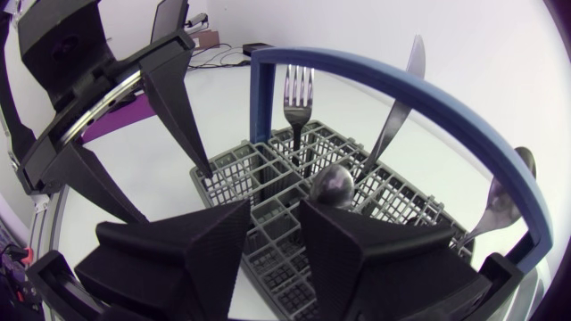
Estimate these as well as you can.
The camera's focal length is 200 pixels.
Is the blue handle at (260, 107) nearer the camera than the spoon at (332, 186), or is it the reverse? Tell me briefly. Should be the spoon.
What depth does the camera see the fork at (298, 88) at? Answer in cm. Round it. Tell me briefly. Estimated at 16 cm.
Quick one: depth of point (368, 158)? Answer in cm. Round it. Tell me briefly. About 16 cm.
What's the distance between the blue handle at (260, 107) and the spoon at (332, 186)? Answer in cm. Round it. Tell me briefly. Roughly 9 cm.
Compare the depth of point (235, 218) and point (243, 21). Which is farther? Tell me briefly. point (243, 21)
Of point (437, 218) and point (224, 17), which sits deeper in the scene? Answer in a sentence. Point (224, 17) is the farther one.
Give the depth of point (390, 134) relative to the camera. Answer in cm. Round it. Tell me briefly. Looks like 14 cm.
